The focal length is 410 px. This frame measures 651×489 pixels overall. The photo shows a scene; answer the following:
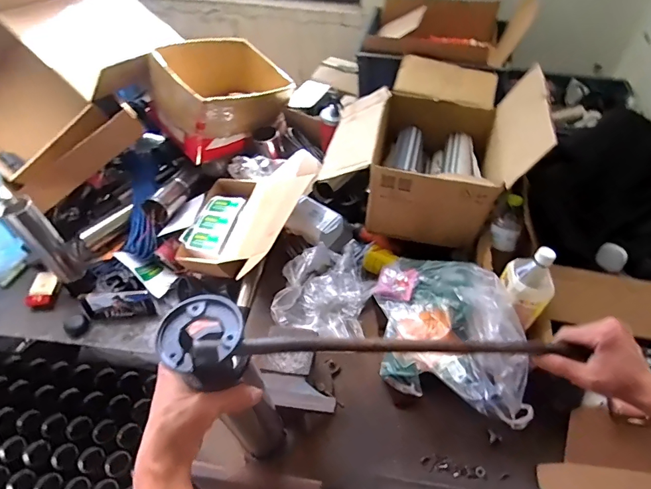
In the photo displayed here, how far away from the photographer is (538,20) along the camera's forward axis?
1.509 metres

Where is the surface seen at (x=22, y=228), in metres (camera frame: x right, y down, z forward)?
(-0.660, -0.031, 0.972)

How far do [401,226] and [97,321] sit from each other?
0.806 metres

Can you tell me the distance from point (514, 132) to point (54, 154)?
3.791ft

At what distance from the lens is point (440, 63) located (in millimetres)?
1040

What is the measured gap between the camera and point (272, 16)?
1489 mm

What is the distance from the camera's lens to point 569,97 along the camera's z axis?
4.502 feet

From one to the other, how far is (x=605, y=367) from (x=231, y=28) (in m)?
1.561

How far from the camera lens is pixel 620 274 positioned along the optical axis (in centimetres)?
81.3

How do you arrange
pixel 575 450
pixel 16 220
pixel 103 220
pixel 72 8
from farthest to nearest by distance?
pixel 72 8
pixel 103 220
pixel 16 220
pixel 575 450

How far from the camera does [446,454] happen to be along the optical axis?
29.31 inches

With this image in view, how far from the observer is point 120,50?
4.055 ft

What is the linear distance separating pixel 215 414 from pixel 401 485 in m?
0.495

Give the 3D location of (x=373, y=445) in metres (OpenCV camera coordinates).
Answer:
(0.094, 0.386, 0.753)

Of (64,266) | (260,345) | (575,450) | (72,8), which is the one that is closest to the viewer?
(260,345)

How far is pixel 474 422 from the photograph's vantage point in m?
0.761

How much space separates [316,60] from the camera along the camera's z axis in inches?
60.27

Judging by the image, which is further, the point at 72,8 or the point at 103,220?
the point at 72,8

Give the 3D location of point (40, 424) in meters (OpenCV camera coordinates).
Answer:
(-0.832, 0.535, 1.258)

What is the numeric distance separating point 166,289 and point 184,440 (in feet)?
2.582

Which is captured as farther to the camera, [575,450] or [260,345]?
[575,450]

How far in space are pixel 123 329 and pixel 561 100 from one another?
1.476 meters

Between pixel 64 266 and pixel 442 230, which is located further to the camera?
pixel 64 266
